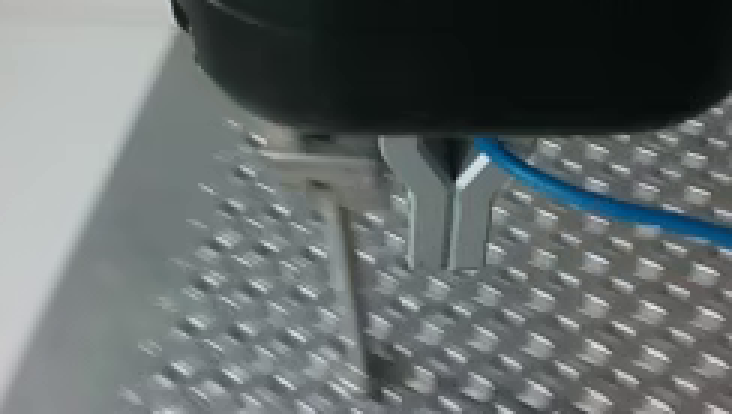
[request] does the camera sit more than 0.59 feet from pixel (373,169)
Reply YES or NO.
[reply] YES
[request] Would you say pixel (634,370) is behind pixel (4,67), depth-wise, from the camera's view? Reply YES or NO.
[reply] NO
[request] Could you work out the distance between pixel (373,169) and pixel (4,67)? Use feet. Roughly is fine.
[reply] 5 feet
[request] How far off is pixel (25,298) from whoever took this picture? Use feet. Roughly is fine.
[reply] 4 feet
